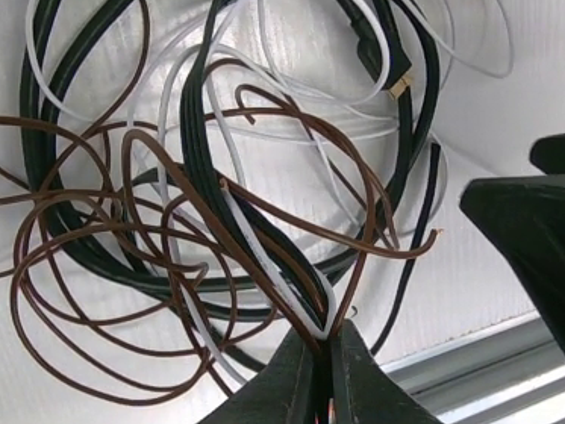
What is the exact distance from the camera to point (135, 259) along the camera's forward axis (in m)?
0.225

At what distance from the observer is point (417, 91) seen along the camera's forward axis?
0.805ft

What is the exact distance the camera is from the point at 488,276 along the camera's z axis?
285 millimetres

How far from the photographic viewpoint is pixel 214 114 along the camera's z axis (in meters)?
0.223

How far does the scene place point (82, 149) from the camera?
213 millimetres

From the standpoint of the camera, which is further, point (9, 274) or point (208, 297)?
point (208, 297)

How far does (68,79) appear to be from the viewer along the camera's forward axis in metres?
0.202

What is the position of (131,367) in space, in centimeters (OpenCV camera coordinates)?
(-6.3, 6.4, 23.8)

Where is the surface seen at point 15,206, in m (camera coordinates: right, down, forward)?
(-0.094, -0.001, 0.210)

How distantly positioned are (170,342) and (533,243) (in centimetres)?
14.7

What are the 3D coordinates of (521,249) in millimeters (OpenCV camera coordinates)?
(79, 12, 191)

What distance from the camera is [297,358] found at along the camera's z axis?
0.356 feet

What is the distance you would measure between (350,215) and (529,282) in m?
0.085

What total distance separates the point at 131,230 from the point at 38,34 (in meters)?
0.070

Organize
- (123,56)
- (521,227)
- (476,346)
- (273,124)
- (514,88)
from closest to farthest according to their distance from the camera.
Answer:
(521,227), (123,56), (273,124), (514,88), (476,346)

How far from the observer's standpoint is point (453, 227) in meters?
0.271

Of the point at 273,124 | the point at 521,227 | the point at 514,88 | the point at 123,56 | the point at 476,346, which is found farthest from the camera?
the point at 476,346

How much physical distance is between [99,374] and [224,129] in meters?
0.110

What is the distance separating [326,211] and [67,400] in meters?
0.129

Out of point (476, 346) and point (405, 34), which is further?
point (476, 346)

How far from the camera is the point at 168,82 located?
0.217 m

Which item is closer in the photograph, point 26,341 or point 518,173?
point 26,341

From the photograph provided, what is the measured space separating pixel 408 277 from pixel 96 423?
14.8 cm
